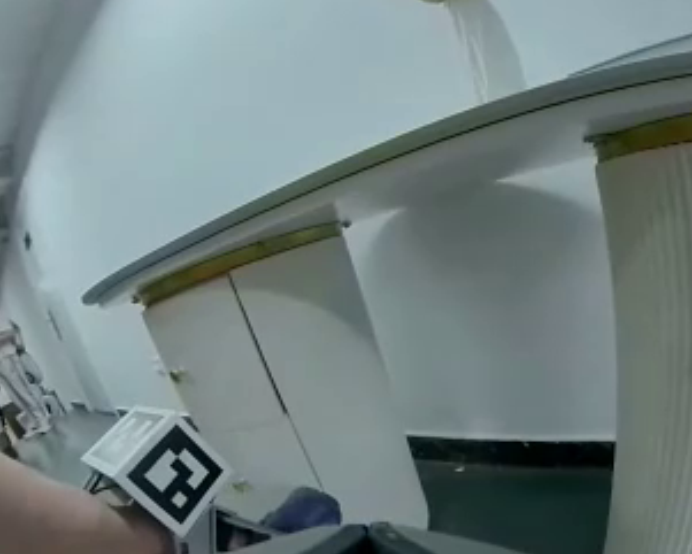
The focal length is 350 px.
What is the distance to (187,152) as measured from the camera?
3.889ft

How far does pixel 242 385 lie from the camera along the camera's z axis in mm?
489

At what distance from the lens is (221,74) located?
1.028 metres

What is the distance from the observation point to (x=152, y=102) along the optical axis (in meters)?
1.233

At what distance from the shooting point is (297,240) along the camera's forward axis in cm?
52.3

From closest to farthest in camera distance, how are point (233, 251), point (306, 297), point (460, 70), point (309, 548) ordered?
point (309, 548), point (233, 251), point (306, 297), point (460, 70)

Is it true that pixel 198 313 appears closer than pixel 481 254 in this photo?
Yes

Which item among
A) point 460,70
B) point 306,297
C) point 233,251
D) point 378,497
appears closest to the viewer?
point 233,251

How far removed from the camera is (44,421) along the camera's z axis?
2844 mm

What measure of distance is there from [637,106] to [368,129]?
703mm

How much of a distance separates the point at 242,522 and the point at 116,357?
91.95 inches

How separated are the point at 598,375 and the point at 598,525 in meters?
0.343

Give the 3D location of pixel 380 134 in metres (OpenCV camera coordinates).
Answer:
(0.077, -0.337, 0.822)

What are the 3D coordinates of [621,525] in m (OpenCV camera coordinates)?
(0.414, 0.347, 0.340)

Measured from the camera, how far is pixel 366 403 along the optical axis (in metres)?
0.579

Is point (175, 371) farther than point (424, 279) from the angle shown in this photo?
No

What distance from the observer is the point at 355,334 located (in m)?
0.587

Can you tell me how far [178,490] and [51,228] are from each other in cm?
287.0

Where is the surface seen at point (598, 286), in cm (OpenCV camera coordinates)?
(52.6, -0.2, 63.5)

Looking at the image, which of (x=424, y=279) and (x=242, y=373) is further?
(x=424, y=279)

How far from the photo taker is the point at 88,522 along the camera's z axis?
18.1 cm

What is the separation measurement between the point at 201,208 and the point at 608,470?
1.484 meters

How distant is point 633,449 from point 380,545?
444mm
